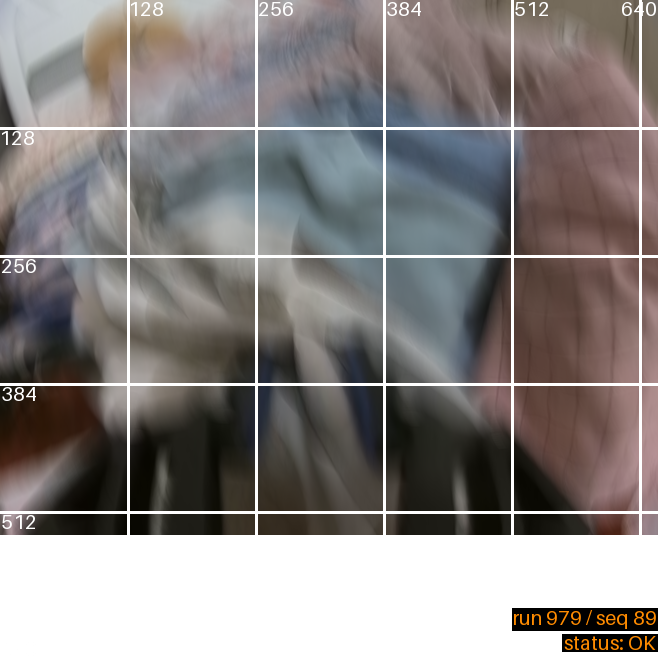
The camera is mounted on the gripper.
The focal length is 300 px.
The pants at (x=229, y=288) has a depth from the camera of 12.4 centimetres.
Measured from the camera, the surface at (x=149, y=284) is 12.5 centimetres away.
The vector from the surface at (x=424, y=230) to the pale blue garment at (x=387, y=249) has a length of 2.0 centimetres.
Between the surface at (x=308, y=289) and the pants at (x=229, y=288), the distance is 3.6 centimetres.
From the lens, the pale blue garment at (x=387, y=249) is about 14.2 centimetres away.
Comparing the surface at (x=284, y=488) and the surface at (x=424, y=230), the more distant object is the surface at (x=424, y=230).
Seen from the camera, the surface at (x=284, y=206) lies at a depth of 16.1 centimetres.
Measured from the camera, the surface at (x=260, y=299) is 12.6 centimetres away.
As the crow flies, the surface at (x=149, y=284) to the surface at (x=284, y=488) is 11.0 centimetres.
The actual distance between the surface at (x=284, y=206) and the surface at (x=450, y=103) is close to 24.1 centimetres.
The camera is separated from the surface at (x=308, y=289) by 13.4 centimetres.
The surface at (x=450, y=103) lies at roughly 26.9 centimetres from the camera.
